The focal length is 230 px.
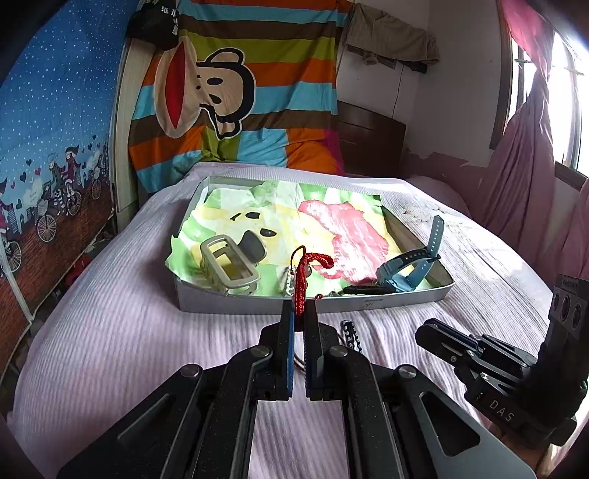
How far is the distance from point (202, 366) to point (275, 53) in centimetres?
168.8

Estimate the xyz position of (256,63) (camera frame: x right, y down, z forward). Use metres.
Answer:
(-0.261, -1.211, 1.102)

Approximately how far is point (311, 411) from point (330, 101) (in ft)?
5.369

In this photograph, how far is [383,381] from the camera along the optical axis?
0.064 meters

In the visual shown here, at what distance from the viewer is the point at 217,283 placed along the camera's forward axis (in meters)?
0.184

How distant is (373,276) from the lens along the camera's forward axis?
0.284m

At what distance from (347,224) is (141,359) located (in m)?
0.355

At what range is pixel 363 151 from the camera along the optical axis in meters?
1.578

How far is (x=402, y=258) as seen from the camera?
246 mm

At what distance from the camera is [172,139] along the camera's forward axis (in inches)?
38.30

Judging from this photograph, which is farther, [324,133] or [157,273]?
[324,133]

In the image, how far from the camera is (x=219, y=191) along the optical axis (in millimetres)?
349

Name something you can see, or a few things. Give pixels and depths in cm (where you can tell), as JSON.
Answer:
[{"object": "bed", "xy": [110, 332], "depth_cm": 11.7}, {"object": "grey clip", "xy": [230, 266], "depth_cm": 19.6}, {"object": "dark strap", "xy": [363, 289], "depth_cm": 22.4}, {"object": "blue watch", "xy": [409, 272]}, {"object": "red cord charm", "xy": [300, 275]}]

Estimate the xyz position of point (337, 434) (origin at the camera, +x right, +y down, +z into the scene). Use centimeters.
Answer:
(2.9, 12.8, 11.4)

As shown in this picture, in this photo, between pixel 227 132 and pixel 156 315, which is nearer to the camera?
pixel 156 315

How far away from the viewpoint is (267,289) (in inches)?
8.74

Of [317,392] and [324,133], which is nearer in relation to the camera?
[317,392]

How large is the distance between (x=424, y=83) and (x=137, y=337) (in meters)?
2.212
